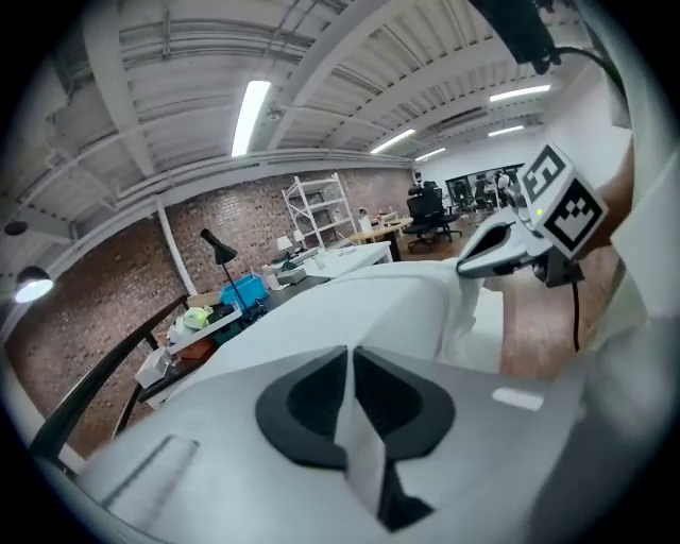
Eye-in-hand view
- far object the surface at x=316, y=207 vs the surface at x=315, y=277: The surface at x=316, y=207.
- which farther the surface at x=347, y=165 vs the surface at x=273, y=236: The surface at x=347, y=165.
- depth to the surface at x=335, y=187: 12.3ft.
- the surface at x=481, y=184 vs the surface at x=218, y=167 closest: The surface at x=218, y=167.
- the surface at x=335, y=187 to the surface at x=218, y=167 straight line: 8.5ft.
